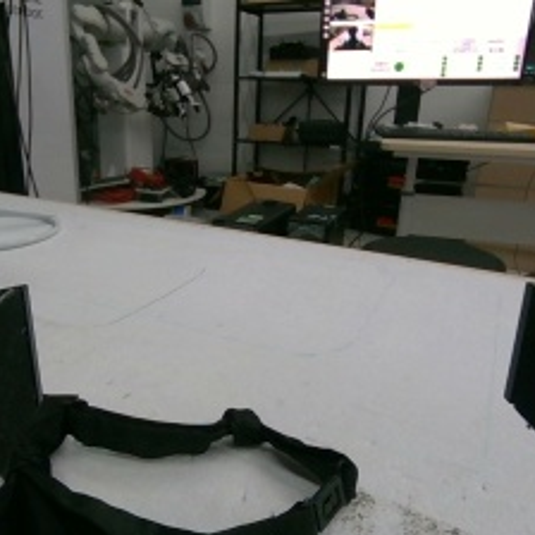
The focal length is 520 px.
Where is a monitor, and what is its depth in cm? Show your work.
Location: (395, 41)
Opposite edges: (323, 41), (526, 41)
Size in pixels = 526 - 323 = 203 px
True size: about 58.6 cm
Distance = focal length * true size / size in pixels = 520 * 58.6 / 203 = 150.1 cm
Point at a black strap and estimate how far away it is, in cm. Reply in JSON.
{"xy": [46, 529], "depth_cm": 15.1}
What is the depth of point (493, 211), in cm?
173.1
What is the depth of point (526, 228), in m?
1.722
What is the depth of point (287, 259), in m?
0.432
